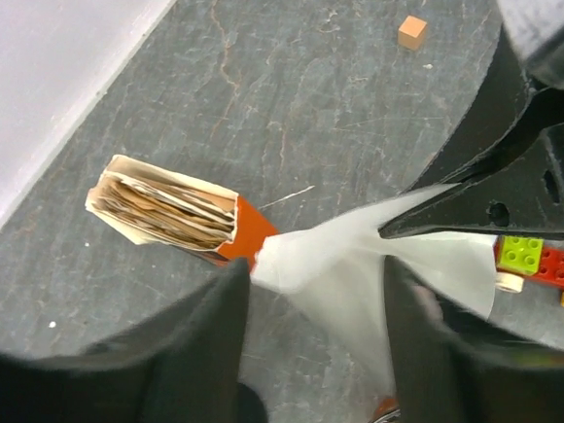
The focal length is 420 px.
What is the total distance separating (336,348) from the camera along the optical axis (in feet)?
1.379

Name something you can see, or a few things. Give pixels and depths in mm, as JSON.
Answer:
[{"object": "orange box", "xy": [192, 221], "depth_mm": 369}]

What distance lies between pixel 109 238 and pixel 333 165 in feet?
0.929

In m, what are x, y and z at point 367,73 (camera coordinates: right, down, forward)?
(0.105, -0.169, 0.508)

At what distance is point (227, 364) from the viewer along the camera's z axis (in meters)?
0.108

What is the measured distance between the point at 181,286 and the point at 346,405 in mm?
219

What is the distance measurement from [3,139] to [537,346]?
63.0 centimetres

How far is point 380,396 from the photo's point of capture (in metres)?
0.396

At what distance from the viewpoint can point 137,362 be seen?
0.210 ft

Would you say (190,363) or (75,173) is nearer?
(190,363)

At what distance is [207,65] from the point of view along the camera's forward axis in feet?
1.876

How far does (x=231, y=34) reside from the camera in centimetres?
57.9

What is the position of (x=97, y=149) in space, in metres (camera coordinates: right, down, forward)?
(-0.239, -0.081, 0.573)

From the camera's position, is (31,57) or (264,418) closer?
(264,418)

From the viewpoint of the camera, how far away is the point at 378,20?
52.8 centimetres

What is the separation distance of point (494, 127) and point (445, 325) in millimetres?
59

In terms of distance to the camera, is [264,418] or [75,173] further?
[75,173]

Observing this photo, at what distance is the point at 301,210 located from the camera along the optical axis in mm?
475
